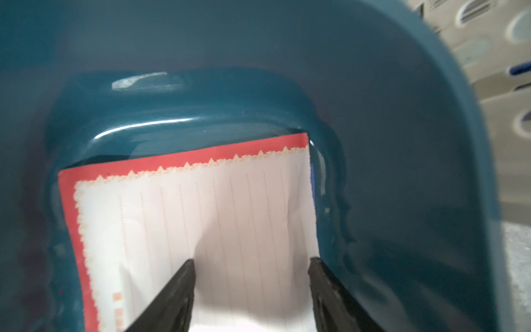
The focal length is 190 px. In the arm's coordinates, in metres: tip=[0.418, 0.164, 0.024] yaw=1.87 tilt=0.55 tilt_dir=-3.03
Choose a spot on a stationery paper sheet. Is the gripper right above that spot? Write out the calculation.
Stationery paper sheet: at (218, 205)
Where the gripper would land: (254, 263)
Error right in the picture ≈ -0.020 m
Error up in the picture ≈ 0.030 m
Picture right, in the arm's axes = (cos(yaw), sin(yaw)) = (cos(1.87), sin(1.87)) = (-0.295, 0.956)
Picture up, in the arm's axes = (-sin(yaw), cos(yaw)) = (-0.956, -0.295)
Move = error right * picture right + error up * picture up = -0.020 * (-0.295, 0.956) + 0.030 * (-0.956, -0.295) = (-0.023, -0.028) m
Target = tip + move = (0.418, 0.164) + (-0.023, -0.028) = (0.395, 0.136) m
Length of the move = sqrt((-0.023)^2 + (-0.028)^2) = 0.036 m
Lined up (within 0.02 m)? 0.036 >= 0.02, so no
